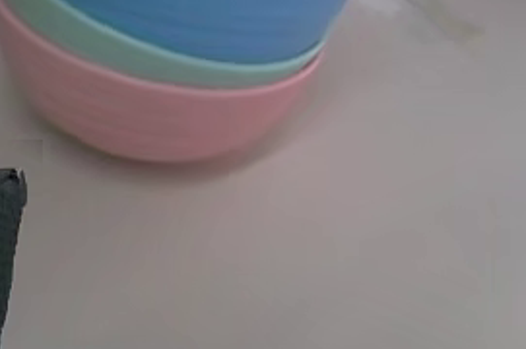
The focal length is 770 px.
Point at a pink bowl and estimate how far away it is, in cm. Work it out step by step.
Position in the image: (127, 117)
Opposite edges: (5, 56), (281, 121)
Size in pixels = sqrt((281 - 5)^2 + (121 - 56)^2) = 284 px
Real size ≈ 10.4 cm
Depth = focal length * real size / size in pixels = 770 * 10.4 / 284 = 28.2 cm
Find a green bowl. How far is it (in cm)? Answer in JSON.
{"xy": [70, 30], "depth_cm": 24.7}
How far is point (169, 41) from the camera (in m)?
0.243
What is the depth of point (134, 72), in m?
0.250
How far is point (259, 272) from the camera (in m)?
0.274
